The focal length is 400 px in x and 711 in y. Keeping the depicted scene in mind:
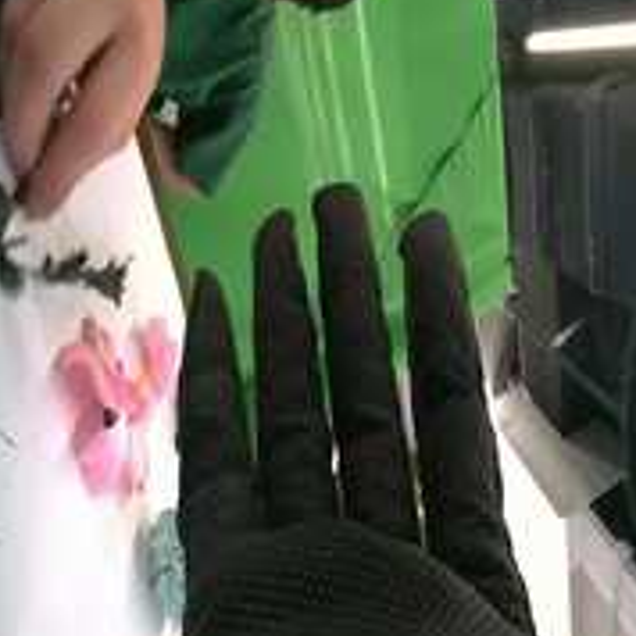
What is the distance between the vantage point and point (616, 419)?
1820 mm

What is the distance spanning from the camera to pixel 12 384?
183 millimetres

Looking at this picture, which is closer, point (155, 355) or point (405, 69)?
point (155, 355)

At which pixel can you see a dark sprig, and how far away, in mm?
(8,273), 196 mm

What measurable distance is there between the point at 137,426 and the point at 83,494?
4.4 centimetres

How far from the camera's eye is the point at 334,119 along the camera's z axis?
112.0 centimetres

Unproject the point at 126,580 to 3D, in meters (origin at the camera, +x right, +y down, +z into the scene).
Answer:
(-0.112, 0.086, 0.237)

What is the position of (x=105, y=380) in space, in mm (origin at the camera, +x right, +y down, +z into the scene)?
(-124, 21, 241)

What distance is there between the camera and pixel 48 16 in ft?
0.629

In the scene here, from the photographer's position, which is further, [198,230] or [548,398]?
[548,398]

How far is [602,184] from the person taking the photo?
147.6 centimetres

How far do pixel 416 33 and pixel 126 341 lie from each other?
1.012 m

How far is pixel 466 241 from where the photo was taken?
1.225 metres

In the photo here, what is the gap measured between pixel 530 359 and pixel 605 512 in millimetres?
517

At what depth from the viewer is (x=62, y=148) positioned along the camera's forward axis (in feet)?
0.679

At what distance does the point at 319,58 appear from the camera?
1.089m

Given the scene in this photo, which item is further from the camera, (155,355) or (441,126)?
(441,126)

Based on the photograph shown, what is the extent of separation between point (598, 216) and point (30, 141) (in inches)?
71.07
